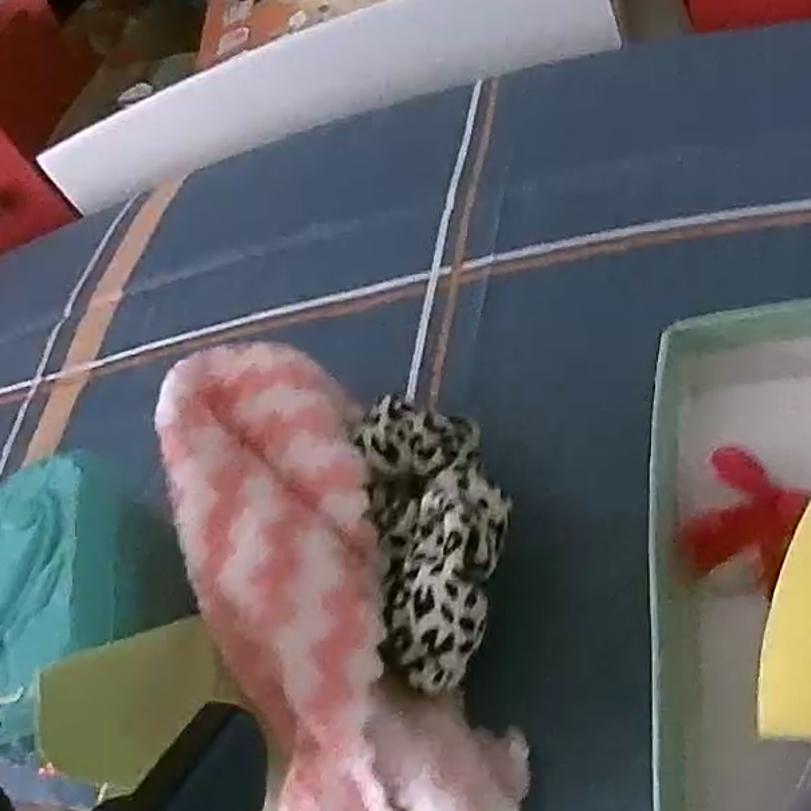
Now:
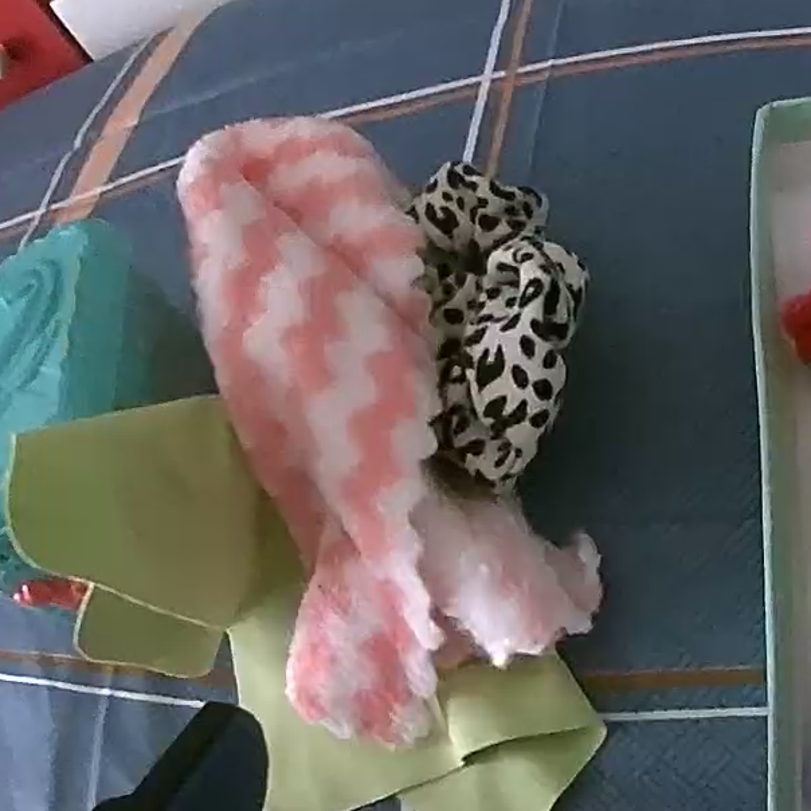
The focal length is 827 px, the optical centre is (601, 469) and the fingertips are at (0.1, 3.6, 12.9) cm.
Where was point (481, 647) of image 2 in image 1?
out of view
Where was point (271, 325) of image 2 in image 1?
[241, 567]
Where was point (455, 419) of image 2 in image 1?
[399, 641]
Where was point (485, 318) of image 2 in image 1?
[419, 557]
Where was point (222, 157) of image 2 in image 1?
[192, 394]
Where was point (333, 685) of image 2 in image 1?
out of view
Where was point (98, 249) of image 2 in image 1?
[91, 483]
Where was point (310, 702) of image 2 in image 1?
out of view
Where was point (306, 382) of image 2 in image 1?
[273, 616]
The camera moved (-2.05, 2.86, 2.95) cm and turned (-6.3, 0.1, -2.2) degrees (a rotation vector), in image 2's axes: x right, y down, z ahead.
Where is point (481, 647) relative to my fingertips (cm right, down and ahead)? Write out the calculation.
Match in image 1: out of view, so can't triangulate
Depth ≈ 15.9 cm
Right of the camera = (x - centre x) × depth / focal length = (481 - 601) × 15.9 / 827 = -2.3 cm
Down from the camera = (y - centre y) × depth / focal length = (647 - 469) × 15.9 / 827 = 3.4 cm
Offset = (right, down, depth) - fingertips = (-2.3, 3.4, 15.9) - (0.1, 3.6, 12.9) = (-2.4, -0.2, 3.0) cm
Between the fingers? no
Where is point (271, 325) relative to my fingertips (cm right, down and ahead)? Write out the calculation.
Match in image 1: (241, 567)
Lens distortion: too large to triangulate
Depth ≈ 15.6 cm
Right of the camera ≈ -6.7 cm
Down from the camera ≈ -2.9 cm
Offset = (right, down, depth) - fingertips = (-6.7, -2.9, 15.6) - (0.1, 3.6, 12.9) = (-6.8, -6.5, 2.7) cm
Between the fingers? no
